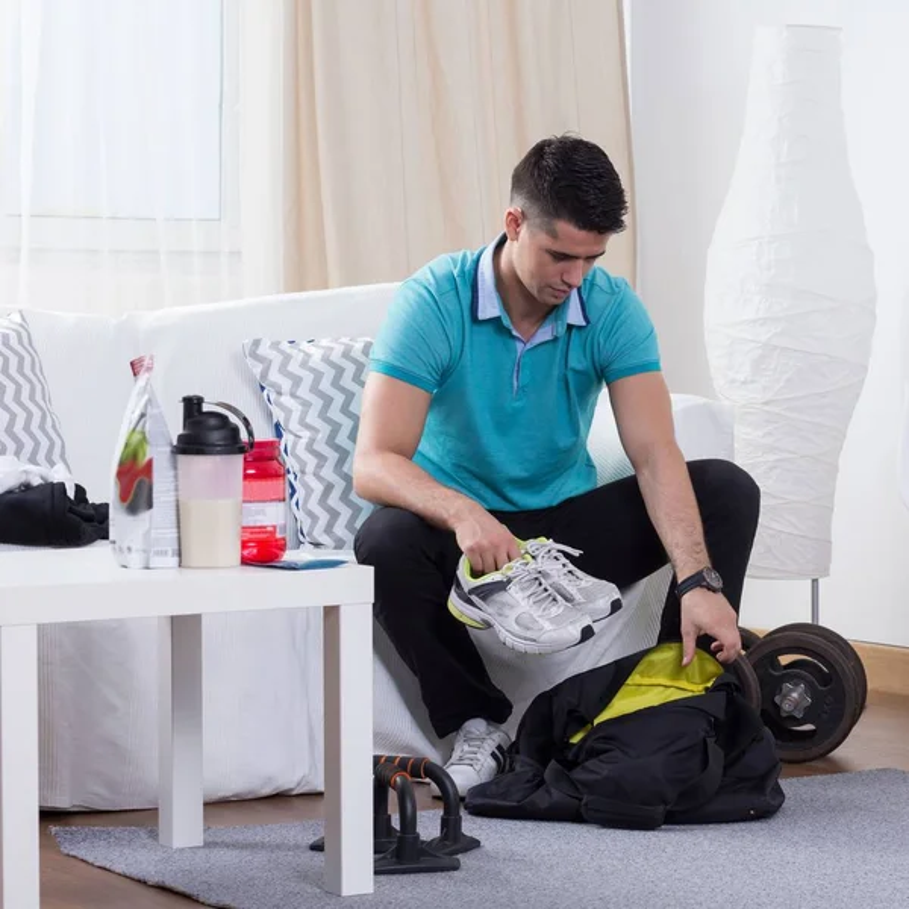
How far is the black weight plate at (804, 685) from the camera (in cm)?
532.8
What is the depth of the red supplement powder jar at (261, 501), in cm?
424.3
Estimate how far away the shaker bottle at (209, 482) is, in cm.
416.6
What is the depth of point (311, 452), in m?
5.43
